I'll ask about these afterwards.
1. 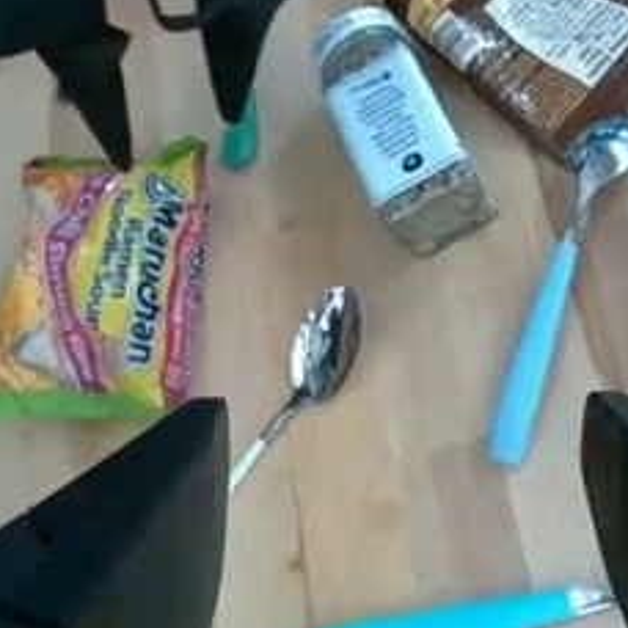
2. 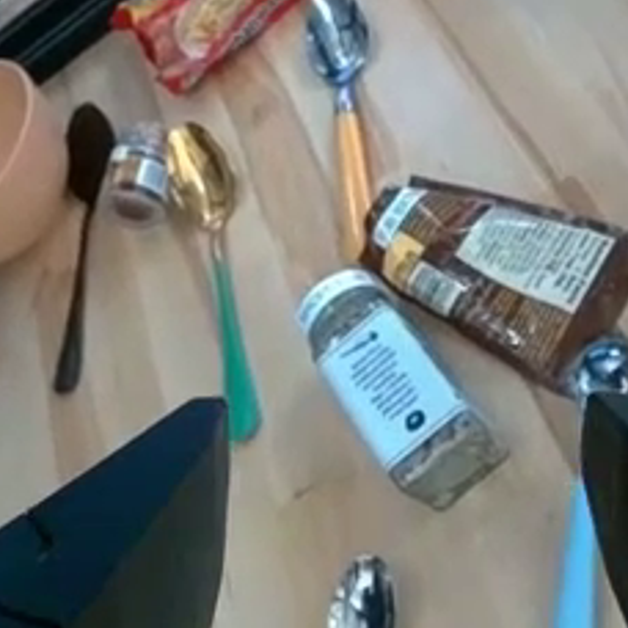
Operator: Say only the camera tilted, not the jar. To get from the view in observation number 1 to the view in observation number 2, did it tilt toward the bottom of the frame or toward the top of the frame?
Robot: toward the top of the frame
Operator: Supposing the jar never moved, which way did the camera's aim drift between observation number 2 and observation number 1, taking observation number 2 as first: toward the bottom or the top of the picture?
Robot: the bottom
